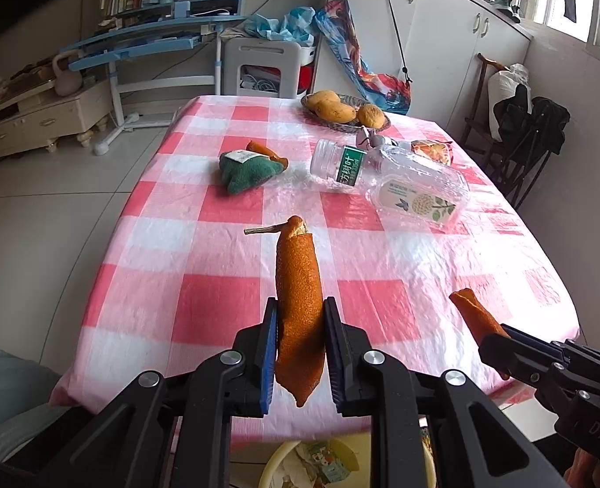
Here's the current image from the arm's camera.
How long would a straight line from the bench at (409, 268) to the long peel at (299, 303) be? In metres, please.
0.141 meters
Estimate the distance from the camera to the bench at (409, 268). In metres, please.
0.213 meters
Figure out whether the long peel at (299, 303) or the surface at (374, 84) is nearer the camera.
the long peel at (299, 303)
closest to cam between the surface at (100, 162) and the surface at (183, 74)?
the surface at (100, 162)
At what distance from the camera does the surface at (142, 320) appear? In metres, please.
0.148 meters
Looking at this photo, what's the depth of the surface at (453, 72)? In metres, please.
1.005 meters
